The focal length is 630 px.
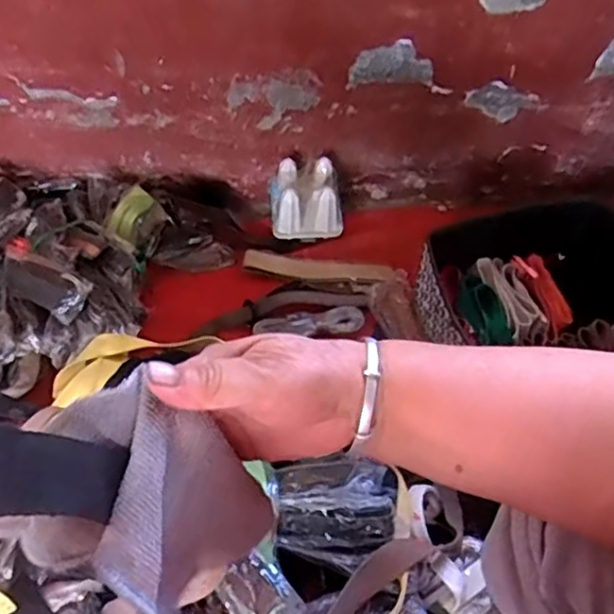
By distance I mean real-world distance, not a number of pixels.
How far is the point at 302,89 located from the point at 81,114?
1.191ft

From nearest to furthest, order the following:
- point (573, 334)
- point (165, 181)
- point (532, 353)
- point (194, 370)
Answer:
point (194, 370)
point (532, 353)
point (573, 334)
point (165, 181)

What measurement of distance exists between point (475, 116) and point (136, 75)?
571 mm

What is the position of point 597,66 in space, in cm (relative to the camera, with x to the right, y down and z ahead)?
(48.0, -39.7, 103.5)

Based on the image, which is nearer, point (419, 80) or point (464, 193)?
point (419, 80)

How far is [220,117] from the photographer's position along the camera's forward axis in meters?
1.05

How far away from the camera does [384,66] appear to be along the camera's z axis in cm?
99.6

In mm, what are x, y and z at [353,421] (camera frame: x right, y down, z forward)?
(24, 59, 322)

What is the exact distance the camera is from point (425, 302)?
3.053 feet

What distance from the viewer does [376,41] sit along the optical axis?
3.248ft

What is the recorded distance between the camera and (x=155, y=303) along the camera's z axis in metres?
1.05

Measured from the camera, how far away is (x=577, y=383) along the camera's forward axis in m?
0.32

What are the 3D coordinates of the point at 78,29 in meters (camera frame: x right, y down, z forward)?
(-0.335, -0.408, 0.922)

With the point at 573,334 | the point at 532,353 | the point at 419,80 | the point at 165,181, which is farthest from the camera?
the point at 165,181

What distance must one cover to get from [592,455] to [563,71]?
91.3 centimetres

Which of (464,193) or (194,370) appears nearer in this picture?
(194,370)

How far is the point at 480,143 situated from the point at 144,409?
1002 mm

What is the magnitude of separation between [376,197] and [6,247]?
2.173 feet

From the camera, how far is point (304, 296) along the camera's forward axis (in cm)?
105.4

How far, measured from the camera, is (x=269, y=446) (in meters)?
0.34

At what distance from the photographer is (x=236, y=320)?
3.231 ft

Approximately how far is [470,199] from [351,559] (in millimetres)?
787

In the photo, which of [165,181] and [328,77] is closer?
[328,77]
